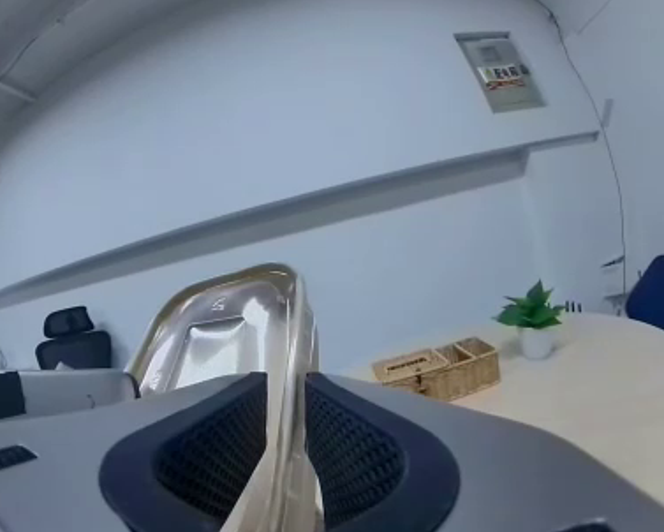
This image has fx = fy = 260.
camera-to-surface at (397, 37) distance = 116.8 cm.
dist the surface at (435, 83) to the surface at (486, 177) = 57.1 cm.
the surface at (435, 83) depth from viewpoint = 118.2 cm.
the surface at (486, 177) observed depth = 134.3 cm.
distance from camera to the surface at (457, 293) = 136.1 cm.
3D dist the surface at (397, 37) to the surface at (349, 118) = 60.8 cm.
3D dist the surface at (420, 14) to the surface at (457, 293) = 160.7 cm.
